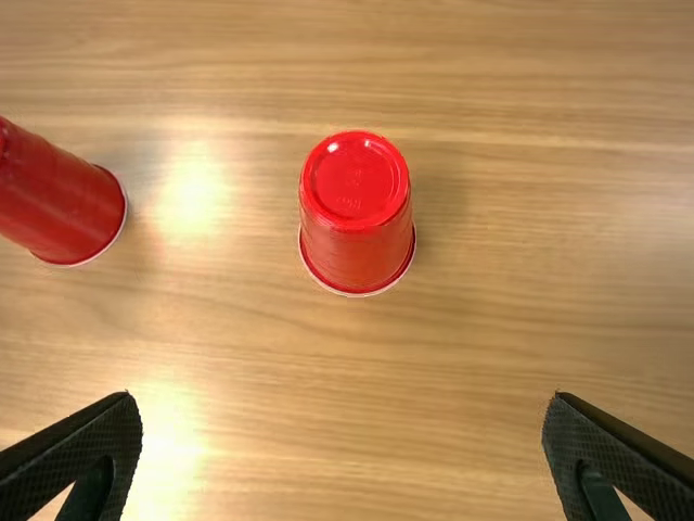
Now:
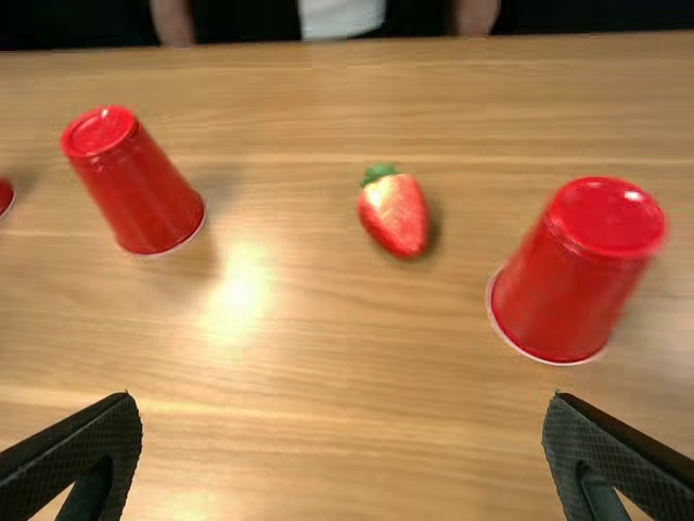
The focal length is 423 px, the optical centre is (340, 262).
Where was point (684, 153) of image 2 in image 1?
[682, 138]
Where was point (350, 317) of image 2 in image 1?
[295, 345]
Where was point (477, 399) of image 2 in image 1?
[419, 438]
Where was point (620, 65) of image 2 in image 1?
out of view
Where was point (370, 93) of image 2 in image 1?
[322, 25]
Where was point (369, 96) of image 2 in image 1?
[320, 29]
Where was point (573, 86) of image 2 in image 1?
[574, 25]
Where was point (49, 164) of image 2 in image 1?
out of view
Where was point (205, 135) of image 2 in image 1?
[115, 84]
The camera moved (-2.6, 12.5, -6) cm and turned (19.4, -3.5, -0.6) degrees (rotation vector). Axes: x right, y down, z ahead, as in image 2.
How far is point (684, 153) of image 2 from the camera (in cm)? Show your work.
Same point in image 1: (682, 138)
Lens distortion: small
With the camera's turn undone = (682, 138) rotated by (-19.4, 3.5, 0.6) degrees = (713, 286)
Shift in y = 286 - 153 = 133 px
Pixels from centre = 286 - 262 = 24 px
Depth = (focal length · move down - pixels from centre · move ahead) / shift = (423 · 12.5 - 24 · (-6)) / 133 = (5287.5 - (-144)) / 133 = 5431.5 / 133 = 40.8 cm
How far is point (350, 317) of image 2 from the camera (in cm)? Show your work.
Same point in image 1: (295, 345)
Lens distortion: small
With the camera's turn undone = (295, 345) rotated by (-19.4, 3.5, 0.6) degrees = (315, 510)
Shift in y = 510 - 317 = 193 px
Pixels from centre = 510 - 262 = 248 px
Depth = (focal length · move down - pixels from centre · move ahead) / shift = (423 · 12.5 - 248 · (-6)) / 193 = (5287.5 - (-1488)) / 193 = 6775.5 / 193 = 35.1 cm
